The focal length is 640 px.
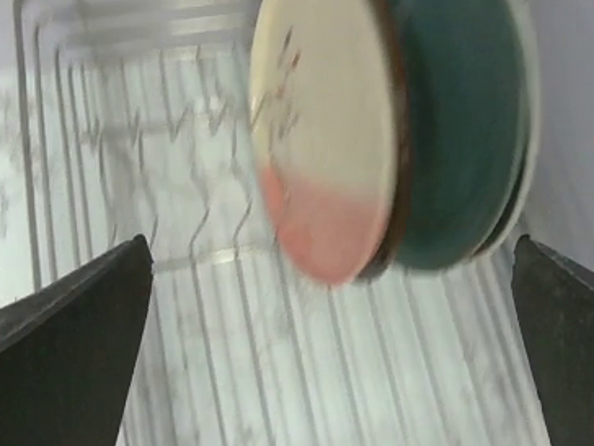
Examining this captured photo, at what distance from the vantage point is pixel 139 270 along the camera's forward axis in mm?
145

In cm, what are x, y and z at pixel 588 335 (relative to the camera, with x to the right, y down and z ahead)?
(4.8, 1.9, 10.5)

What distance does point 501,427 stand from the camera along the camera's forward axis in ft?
1.569

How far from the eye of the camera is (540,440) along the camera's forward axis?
1.575 ft

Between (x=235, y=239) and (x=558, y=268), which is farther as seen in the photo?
(x=235, y=239)

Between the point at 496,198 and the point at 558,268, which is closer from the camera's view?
the point at 558,268

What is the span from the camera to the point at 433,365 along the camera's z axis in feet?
1.597

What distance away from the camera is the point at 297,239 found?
1.479ft

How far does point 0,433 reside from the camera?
89mm

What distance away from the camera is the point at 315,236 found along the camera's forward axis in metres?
0.427

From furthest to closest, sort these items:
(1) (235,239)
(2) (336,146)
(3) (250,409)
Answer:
1. (1) (235,239)
2. (3) (250,409)
3. (2) (336,146)

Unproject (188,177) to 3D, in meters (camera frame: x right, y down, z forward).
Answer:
(-0.085, -0.037, 0.510)

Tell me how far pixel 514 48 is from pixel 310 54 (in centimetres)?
13.9

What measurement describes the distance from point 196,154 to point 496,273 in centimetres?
26.1

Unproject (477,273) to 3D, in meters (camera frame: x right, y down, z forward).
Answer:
(0.145, 0.040, 0.511)

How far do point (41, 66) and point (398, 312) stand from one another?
343 mm

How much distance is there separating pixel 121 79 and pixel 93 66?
24 mm

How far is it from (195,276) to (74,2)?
21.6 centimetres

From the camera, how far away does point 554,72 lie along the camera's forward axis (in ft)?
1.634

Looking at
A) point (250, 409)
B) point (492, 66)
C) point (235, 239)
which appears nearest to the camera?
point (492, 66)

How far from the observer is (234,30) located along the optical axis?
517 mm

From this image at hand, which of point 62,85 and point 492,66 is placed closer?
point 492,66

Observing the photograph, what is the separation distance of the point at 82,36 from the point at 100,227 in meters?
0.145
